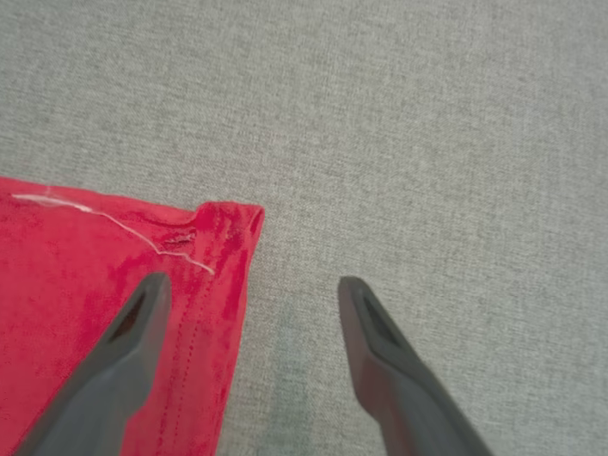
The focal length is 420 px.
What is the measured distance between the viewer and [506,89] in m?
0.21

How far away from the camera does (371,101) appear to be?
0.629 ft

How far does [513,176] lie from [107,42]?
18.4 cm

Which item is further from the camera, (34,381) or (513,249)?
(513,249)

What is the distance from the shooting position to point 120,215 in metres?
0.14

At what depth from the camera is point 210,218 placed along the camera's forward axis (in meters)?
0.15

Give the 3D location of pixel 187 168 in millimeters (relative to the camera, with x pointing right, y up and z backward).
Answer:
(-45, 23, -161)

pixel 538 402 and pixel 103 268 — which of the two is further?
pixel 538 402

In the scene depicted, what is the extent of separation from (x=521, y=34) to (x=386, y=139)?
0.10m

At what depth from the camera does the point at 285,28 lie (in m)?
0.19

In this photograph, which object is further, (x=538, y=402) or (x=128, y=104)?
(x=538, y=402)

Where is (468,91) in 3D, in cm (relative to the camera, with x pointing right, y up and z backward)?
(7.4, 6.2, -20.8)

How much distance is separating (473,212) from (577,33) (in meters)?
0.13

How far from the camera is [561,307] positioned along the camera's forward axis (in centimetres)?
19.4

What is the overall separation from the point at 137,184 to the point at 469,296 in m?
0.14

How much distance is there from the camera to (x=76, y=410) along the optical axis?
0.06 metres

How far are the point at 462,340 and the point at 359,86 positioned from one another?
11.4 centimetres

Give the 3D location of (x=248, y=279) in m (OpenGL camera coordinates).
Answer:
(-0.021, -0.019, -0.158)

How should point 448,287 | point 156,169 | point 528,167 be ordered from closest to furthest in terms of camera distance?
point 156,169 → point 448,287 → point 528,167

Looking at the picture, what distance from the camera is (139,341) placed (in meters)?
0.08

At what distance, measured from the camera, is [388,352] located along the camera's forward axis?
0.08m

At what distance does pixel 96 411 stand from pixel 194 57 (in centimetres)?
15.1

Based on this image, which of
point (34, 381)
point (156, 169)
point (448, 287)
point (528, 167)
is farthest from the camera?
point (528, 167)
